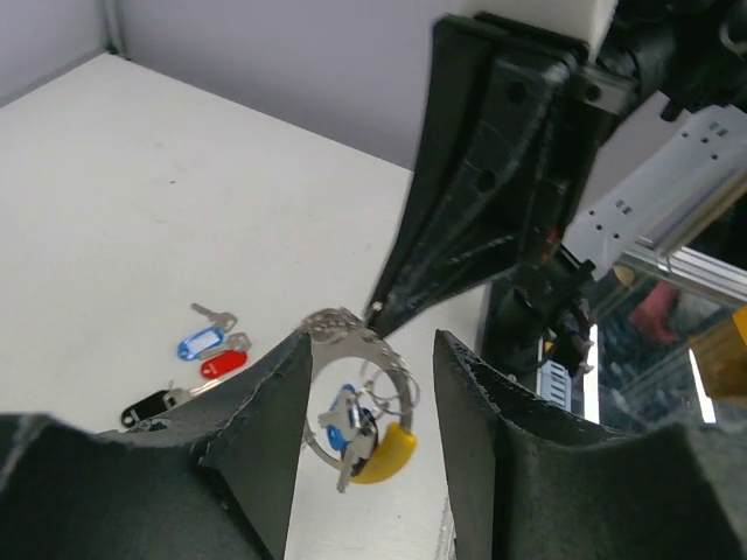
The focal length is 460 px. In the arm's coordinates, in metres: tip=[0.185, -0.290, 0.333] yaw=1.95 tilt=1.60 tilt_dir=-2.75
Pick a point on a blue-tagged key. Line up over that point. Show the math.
Blue-tagged key: at (211, 337)
Going straight down, the gripper lands at: (288, 549)
Error right in the image ≈ -0.107 m
Error up in the image ≈ 0.188 m
Image right, in the arm's axes = (cos(yaw), sin(yaw)) = (cos(1.95), sin(1.95)) = (-0.370, 0.929)
Image up, in the arm's axes = (-sin(yaw), cos(yaw)) = (-0.929, -0.370)
Move = error right × image right + error up × image up = -0.107 × (-0.370, 0.929) + 0.188 × (-0.929, -0.370) = (-0.135, -0.169) m
Target = tip + move = (0.185, -0.290) + (-0.135, -0.169) = (0.050, -0.459) m
Distance to move = √((-0.135)² + (-0.169)²) = 0.216 m
Lined up before the move (within 0.02 m)? 0.216 ≥ 0.02, so no
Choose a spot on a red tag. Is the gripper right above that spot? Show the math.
Red tag: at (229, 361)
Going straight down, the gripper lands at: (288, 549)
Error right in the image ≈ -0.083 m
Error up in the image ≈ 0.163 m
Image right, in the arm's axes = (cos(yaw), sin(yaw)) = (cos(1.95), sin(1.95)) = (-0.370, 0.929)
Image up, in the arm's axes = (-sin(yaw), cos(yaw)) = (-0.929, -0.370)
Move = error right × image right + error up × image up = -0.083 × (-0.370, 0.929) + 0.163 × (-0.929, -0.370) = (-0.121, -0.137) m
Target = tip + move = (0.185, -0.290) + (-0.121, -0.137) = (0.064, -0.427) m
Distance to move = √((-0.121)² + (-0.137)²) = 0.183 m
Lined up (within 0.02 m)? 0.183 ≥ 0.02, so no
